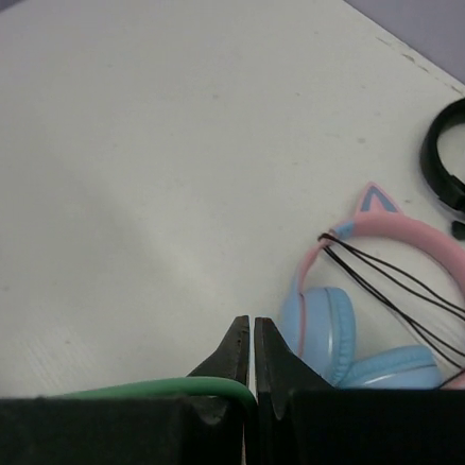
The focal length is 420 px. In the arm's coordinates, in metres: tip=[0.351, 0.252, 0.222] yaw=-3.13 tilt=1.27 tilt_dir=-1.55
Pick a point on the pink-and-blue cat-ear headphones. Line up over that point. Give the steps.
Pink-and-blue cat-ear headphones: pixel (317, 326)
Going straight down, the gripper lands at: (255, 398)
Gap right in the image ≈ 0.047 m
Gap up in the image ≈ 0.042 m
Image right, in the arm's axes = (cos(yaw), sin(yaw)) = (cos(-3.13), sin(-3.13)) = (-1.000, -0.012)
Image up, in the arm's axes = (-sin(yaw), cos(yaw)) = (0.012, -1.000)
Move = gap right * image right + gap up * image up = 0.047 * (-1.000, -0.012) + 0.042 * (0.012, -1.000) = (-0.046, -0.043) m
Goal = tip + move = (0.351, 0.252) + (-0.046, -0.043) = (0.305, 0.209) m
Length of the move = sqrt((-0.046)^2 + (-0.043)^2) = 0.063 m
Lined up before the move (within 0.02 m)? 0.063 >= 0.02, so no
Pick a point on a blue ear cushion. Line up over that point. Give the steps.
Blue ear cushion: pixel (402, 366)
Going straight down, the gripper lands at: (255, 398)
Gap right in the image ≈ 0.107 m
Gap up in the image ≈ 0.013 m
Image right, in the arm's axes = (cos(yaw), sin(yaw)) = (cos(-3.13), sin(-3.13)) = (-1.000, -0.012)
Image up, in the arm's axes = (-sin(yaw), cos(yaw)) = (0.012, -1.000)
Move = gap right * image right + gap up * image up = 0.107 * (-1.000, -0.012) + 0.013 * (0.012, -1.000) = (-0.107, -0.014) m
Goal = tip + move = (0.351, 0.252) + (-0.107, -0.014) = (0.244, 0.238) m
Length of the move = sqrt((-0.107)^2 + (-0.014)^2) = 0.108 m
Lined up before the move (within 0.02 m)? 0.108 >= 0.02, so no
